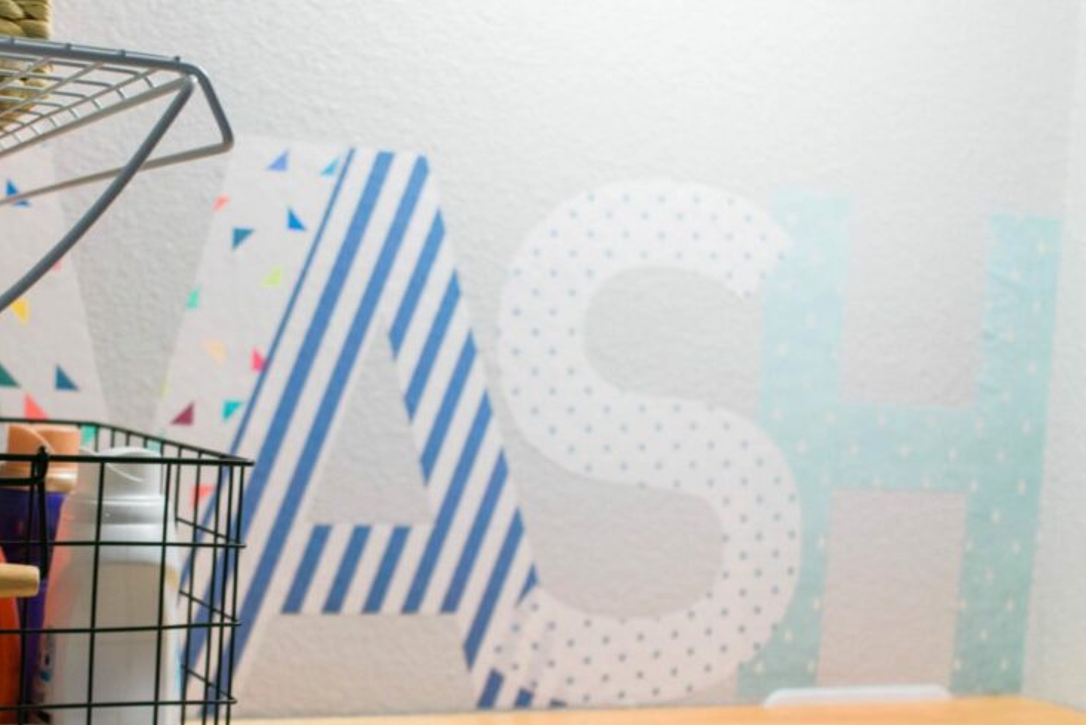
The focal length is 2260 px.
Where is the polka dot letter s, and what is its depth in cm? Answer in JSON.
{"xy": [643, 447], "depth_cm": 186.0}
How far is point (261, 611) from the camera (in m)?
1.756
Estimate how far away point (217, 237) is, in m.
1.729
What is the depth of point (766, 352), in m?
1.893
